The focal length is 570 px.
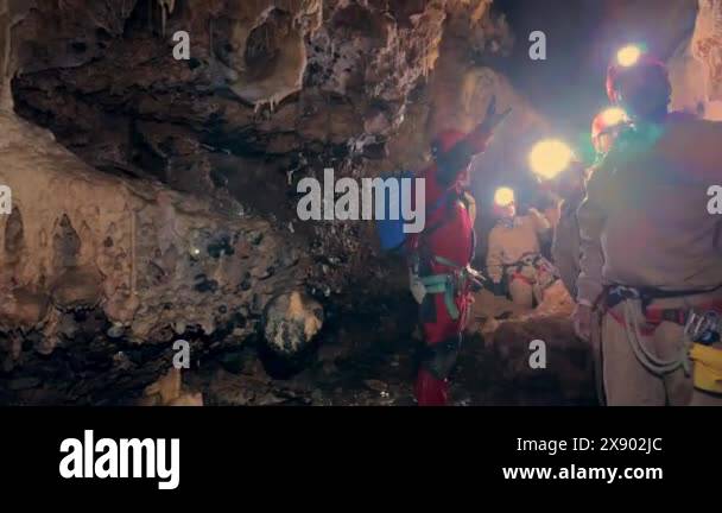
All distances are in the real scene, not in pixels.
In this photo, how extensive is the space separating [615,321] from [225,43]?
3.48 metres

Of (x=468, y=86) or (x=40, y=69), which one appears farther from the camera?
(x=468, y=86)

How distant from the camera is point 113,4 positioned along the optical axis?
13.5 feet

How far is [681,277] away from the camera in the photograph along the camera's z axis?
9.87 feet

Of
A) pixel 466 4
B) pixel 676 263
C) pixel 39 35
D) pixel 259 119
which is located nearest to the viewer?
pixel 676 263

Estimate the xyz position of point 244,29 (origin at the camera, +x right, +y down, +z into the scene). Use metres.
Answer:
(-0.92, -1.80, 4.49)

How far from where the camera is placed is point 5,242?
3572mm

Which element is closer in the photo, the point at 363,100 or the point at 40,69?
the point at 40,69

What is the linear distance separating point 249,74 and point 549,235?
192 inches

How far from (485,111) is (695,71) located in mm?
2450

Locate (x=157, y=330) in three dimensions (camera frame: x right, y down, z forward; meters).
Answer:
(-1.54, 0.56, 4.29)

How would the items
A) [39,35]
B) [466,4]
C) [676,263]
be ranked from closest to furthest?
1. [676,263]
2. [39,35]
3. [466,4]

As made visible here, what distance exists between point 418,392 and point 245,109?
9.07 ft

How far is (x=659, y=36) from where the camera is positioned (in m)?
7.30

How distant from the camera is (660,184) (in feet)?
10.2

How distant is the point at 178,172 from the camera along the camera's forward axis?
488 centimetres

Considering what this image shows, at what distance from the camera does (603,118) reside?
471 cm

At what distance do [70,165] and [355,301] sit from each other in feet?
9.66

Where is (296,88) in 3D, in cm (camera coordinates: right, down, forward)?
(-56, -145, 491)

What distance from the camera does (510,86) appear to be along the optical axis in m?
8.18

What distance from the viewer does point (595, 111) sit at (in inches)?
334

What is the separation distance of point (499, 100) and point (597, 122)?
11.7 feet

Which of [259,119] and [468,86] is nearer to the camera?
[259,119]
